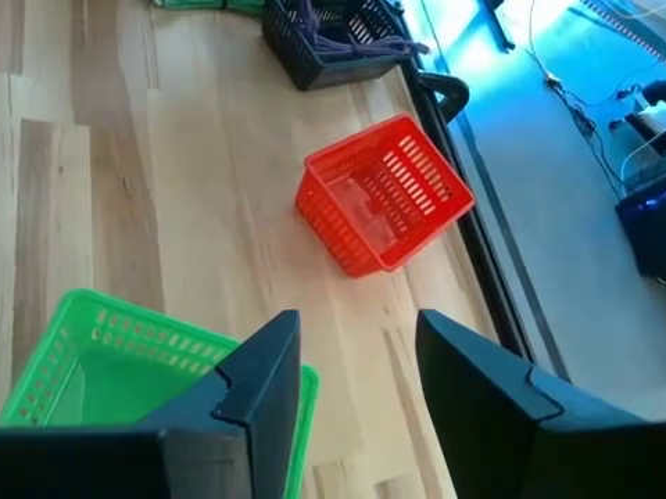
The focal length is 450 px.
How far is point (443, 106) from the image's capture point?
23.00 inches

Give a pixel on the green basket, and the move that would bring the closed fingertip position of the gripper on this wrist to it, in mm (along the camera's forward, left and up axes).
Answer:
(97, 363), offset (159, 151, -51)

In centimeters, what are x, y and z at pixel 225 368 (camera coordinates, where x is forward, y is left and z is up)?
(7.4, 1.8, -2.0)

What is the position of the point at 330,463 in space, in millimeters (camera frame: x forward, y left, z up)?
(320, 2, -154)

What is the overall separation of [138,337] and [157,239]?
88 mm

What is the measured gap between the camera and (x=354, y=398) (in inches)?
13.84

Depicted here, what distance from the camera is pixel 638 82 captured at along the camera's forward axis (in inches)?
141.88

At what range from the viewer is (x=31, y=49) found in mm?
337

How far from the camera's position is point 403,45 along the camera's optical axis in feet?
1.683

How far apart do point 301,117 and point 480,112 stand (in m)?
2.221

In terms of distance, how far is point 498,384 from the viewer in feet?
0.223

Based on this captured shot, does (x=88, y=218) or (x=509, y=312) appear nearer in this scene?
(x=88, y=218)

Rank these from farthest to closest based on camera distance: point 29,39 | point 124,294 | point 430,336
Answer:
point 29,39
point 124,294
point 430,336

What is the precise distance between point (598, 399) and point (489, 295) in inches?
16.98

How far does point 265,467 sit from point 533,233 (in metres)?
2.342

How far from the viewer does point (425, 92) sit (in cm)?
55.7

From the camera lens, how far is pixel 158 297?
308 millimetres

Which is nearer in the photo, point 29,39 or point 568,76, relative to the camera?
point 29,39
